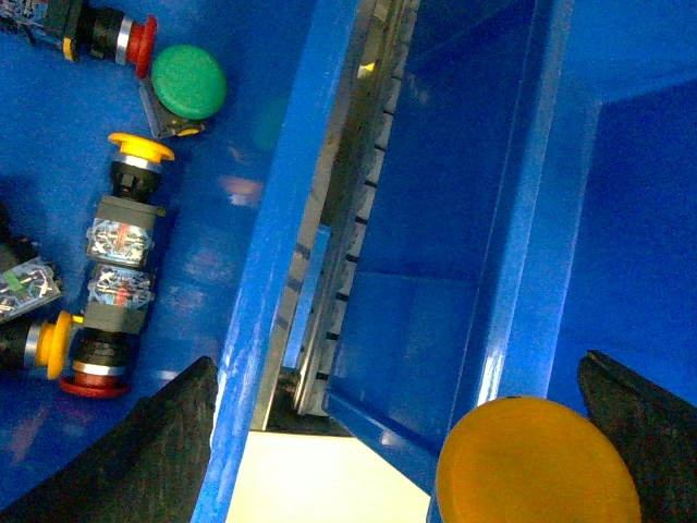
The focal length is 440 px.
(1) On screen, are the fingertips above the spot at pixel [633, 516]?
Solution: Yes.
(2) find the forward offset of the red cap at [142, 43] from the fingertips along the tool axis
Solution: About 19 centimeters, forward only.
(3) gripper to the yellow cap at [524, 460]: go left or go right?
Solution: That's right.
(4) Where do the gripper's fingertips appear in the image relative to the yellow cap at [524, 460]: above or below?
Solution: The gripper's fingertips appear above the yellow cap at [524, 460] in the image.
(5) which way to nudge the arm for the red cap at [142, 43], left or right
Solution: Left, judging by the image.
